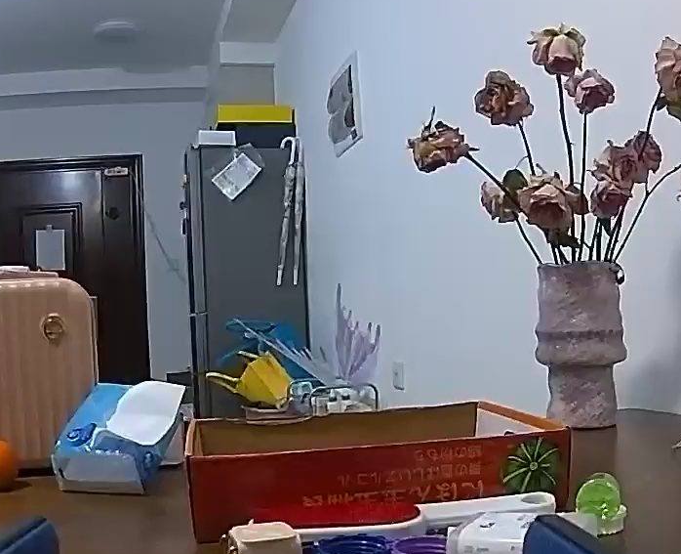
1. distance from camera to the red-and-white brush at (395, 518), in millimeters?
Around 505 millimeters.
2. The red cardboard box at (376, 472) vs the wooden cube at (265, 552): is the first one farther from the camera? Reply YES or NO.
YES
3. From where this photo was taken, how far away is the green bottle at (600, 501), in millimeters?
I'd say 470 millimeters.
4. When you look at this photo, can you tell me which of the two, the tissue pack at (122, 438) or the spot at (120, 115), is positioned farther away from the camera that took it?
My answer is the spot at (120, 115).
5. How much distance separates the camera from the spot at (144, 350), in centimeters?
I'd say 505.7 centimeters.
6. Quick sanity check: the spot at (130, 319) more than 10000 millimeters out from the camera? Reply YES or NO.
NO
